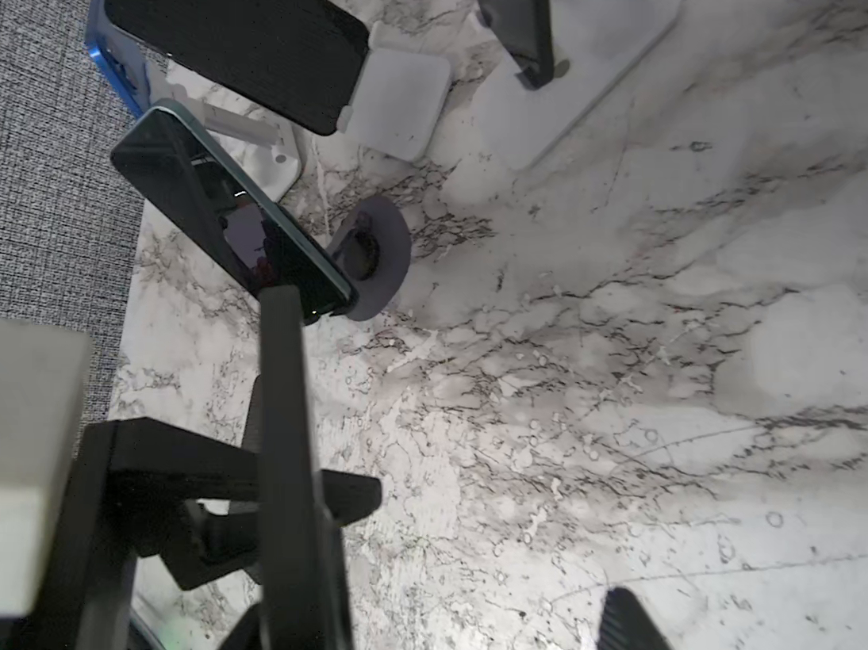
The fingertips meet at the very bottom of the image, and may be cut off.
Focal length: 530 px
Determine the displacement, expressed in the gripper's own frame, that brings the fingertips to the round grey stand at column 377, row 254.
Left: 0.015 m, down: 0.036 m and forward: 0.299 m.

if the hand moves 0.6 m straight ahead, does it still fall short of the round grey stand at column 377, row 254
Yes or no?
No.

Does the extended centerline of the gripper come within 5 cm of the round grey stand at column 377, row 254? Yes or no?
Yes.

